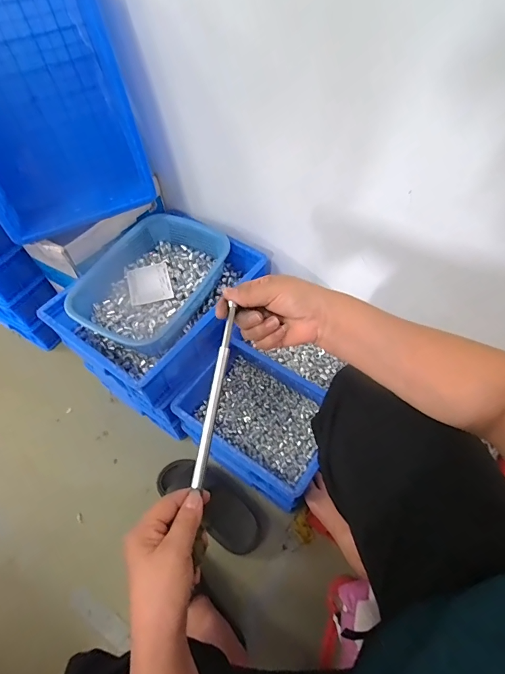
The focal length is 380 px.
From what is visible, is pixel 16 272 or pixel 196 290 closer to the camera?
pixel 196 290

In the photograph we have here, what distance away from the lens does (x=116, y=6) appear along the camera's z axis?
0.642 m

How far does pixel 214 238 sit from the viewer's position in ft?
2.757

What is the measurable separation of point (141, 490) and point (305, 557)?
391 mm

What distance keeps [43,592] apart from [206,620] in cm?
36.6

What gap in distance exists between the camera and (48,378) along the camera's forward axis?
1042mm

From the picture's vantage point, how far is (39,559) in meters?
0.797

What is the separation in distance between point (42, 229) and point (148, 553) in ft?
2.520

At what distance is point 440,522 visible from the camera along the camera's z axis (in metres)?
0.413

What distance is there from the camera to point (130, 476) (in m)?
0.895

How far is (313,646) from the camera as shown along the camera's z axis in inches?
27.54

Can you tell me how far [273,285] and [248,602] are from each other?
0.671 metres

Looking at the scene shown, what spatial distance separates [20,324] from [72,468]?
1.353 feet

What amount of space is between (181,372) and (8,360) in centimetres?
61.3

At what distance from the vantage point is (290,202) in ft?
2.500

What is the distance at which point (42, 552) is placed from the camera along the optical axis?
805 millimetres

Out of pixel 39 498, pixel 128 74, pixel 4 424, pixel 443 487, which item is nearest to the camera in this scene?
pixel 443 487

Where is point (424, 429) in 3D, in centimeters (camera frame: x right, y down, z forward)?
(19.8, 10.6, 43.4)

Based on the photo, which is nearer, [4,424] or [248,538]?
[248,538]

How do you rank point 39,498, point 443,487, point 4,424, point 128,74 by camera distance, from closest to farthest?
point 443,487 → point 128,74 → point 39,498 → point 4,424

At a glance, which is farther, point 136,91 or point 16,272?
point 16,272

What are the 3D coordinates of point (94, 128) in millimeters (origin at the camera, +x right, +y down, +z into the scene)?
(-327, -430, 779)

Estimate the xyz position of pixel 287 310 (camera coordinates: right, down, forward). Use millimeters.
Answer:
(38, -29, 406)
